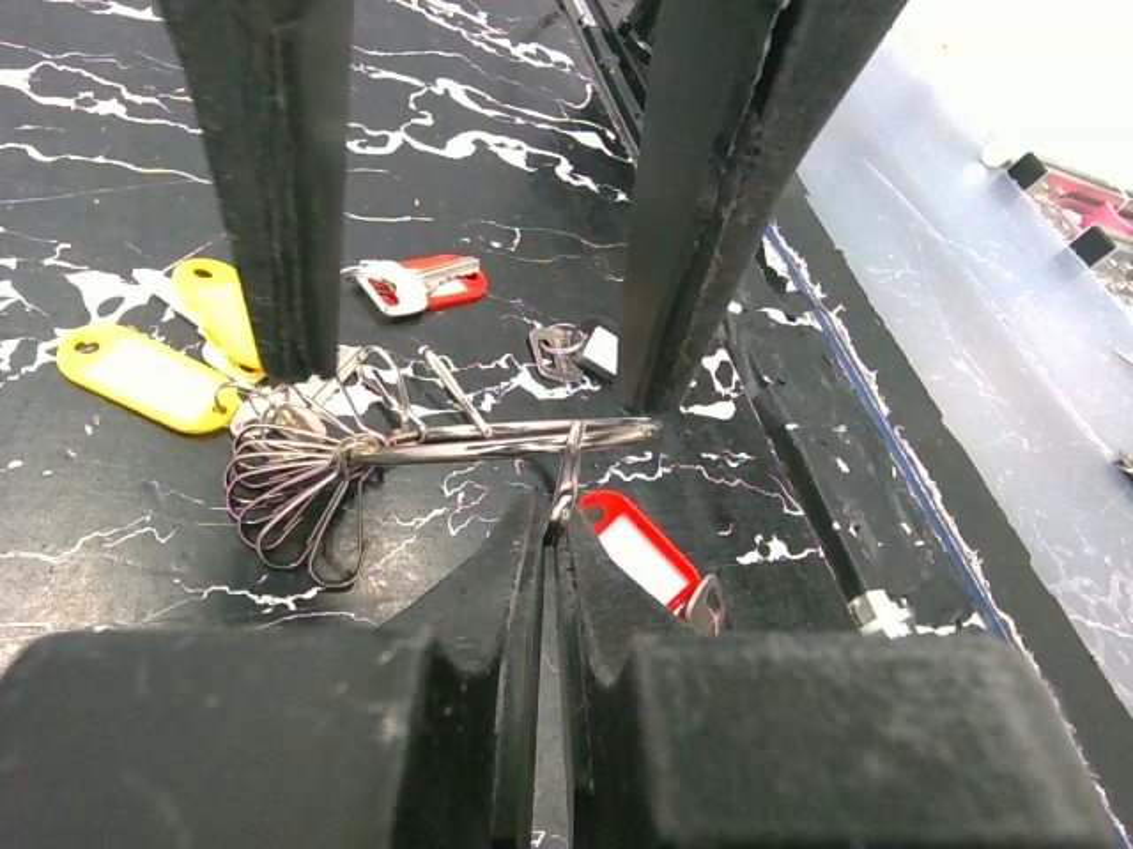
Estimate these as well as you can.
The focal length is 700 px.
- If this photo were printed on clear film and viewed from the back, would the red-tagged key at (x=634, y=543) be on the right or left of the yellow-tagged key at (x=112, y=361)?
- Left
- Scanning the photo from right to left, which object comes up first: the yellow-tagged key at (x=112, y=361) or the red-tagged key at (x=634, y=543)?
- The red-tagged key
